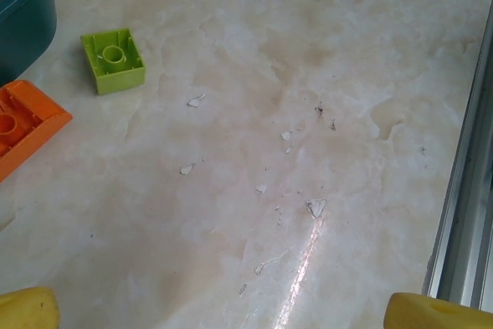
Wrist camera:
Prompt: Need to align with the lime green square brick @ x=113, y=60: what's my horizontal and vertical correction? Use centimetres.
Response: left 7.2, up 5.2

Prompt: Need to align with the orange-red brick @ x=7, y=130: what's my horizontal and vertical correction? Use centimetres.
Response: left 11.9, up 2.1

Prompt: If we only count the gripper's forward direction, how far is the lime green square brick @ x=113, y=60 from the fingertips? Use centimetres. Just the number.
Response: 16.0

Prompt: Along the approach vector, what's the offset from the TCP to the orange-red brick @ x=7, y=130? Use centimetres. Just the number.
Response: 10.6

